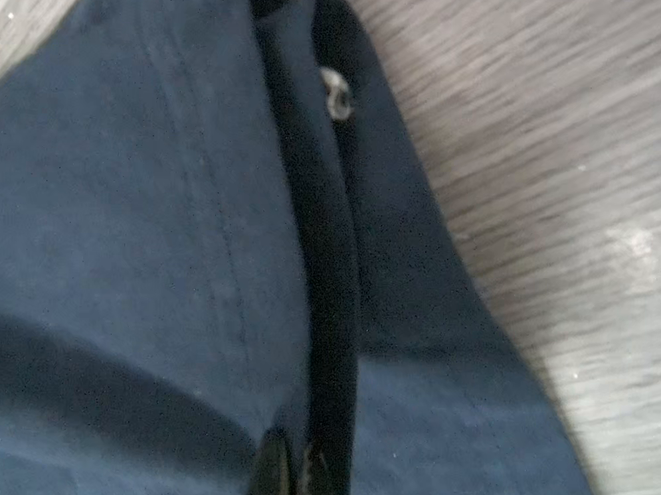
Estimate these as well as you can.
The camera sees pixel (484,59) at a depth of 92 mm.
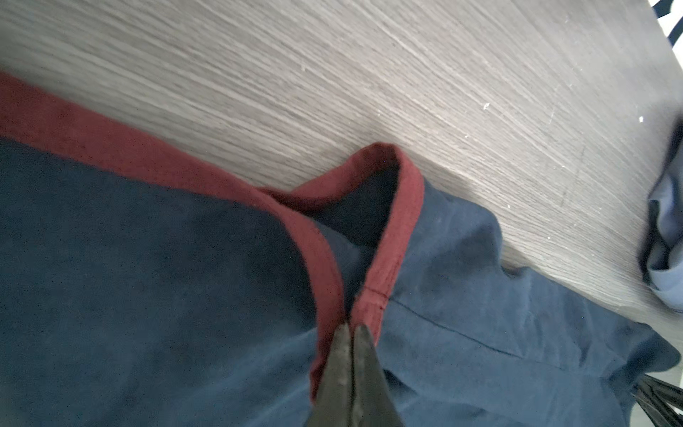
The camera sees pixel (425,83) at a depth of 147 mm.
